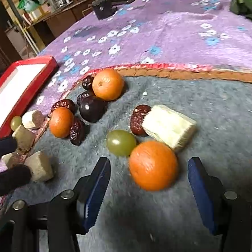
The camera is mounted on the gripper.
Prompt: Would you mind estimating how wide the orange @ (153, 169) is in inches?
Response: 1.4 inches

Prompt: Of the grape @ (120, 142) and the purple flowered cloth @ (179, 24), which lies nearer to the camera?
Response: the grape

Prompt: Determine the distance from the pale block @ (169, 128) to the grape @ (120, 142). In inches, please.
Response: 1.7 inches

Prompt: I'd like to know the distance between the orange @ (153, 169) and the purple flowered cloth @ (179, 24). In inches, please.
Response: 11.0 inches

